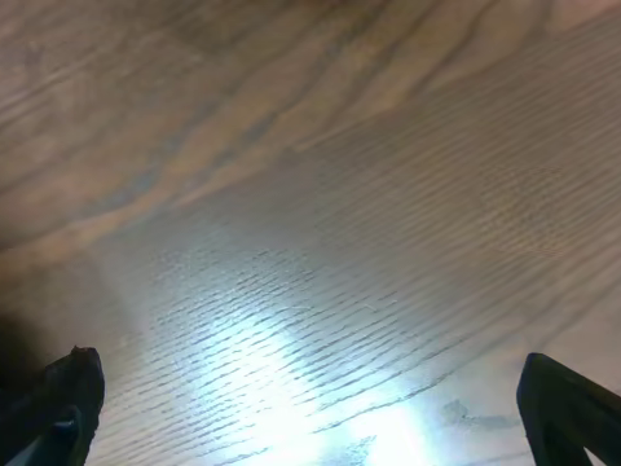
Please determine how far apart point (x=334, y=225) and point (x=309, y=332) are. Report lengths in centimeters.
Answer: roughly 6.6 cm
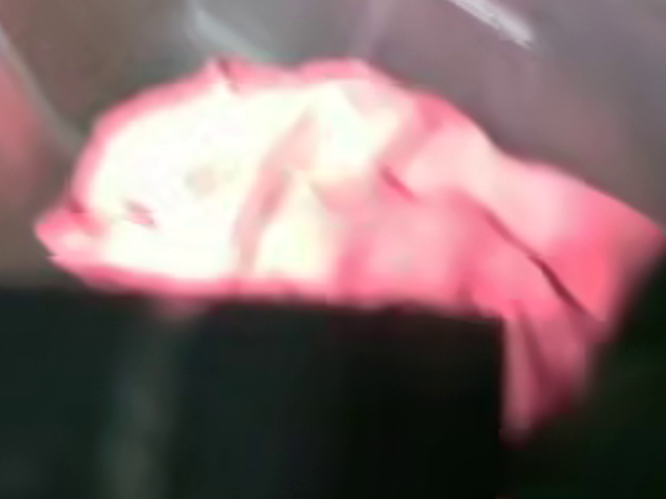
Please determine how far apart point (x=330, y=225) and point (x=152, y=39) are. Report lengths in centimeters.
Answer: roughly 10.1 cm
